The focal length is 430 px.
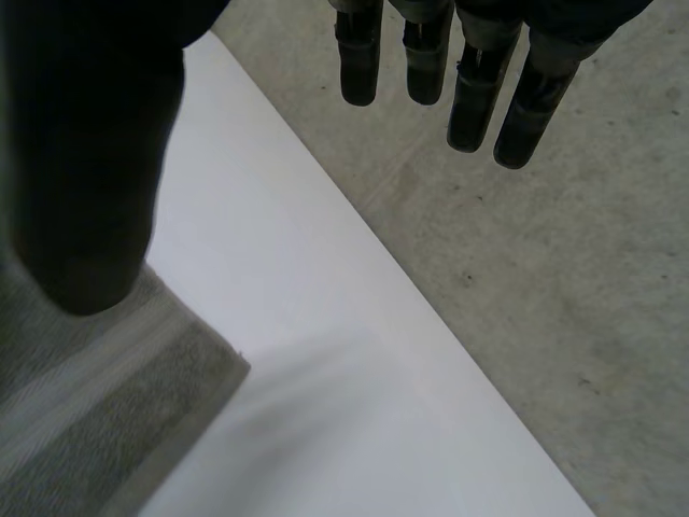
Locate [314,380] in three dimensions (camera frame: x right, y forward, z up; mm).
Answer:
(-26, 423, -125)

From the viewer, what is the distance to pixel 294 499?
1.099 ft

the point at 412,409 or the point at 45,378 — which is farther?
the point at 412,409

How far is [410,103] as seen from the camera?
667 millimetres

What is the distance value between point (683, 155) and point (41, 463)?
25.72 inches

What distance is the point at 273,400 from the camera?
38.1 cm

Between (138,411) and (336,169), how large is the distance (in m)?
0.55

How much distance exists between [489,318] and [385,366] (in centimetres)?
20.8

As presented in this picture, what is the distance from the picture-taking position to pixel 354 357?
0.48 meters

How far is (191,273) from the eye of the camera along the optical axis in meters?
0.42

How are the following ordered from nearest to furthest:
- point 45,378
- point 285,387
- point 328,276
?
point 45,378 → point 285,387 → point 328,276

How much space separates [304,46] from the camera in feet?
2.56

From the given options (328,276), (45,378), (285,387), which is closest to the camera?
(45,378)

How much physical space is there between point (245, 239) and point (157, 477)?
0.28m

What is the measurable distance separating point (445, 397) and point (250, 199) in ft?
1.18

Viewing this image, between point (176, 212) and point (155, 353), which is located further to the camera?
point (176, 212)

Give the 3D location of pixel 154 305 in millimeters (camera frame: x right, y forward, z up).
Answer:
(-160, 363, -43)

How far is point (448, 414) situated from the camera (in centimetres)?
51.9

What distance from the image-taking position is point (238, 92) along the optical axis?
0.79 meters

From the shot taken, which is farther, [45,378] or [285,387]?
[285,387]

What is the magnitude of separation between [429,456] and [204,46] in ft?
2.70

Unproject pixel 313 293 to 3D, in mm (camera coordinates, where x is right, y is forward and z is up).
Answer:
(-32, 514, -46)

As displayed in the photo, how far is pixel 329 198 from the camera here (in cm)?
71.1
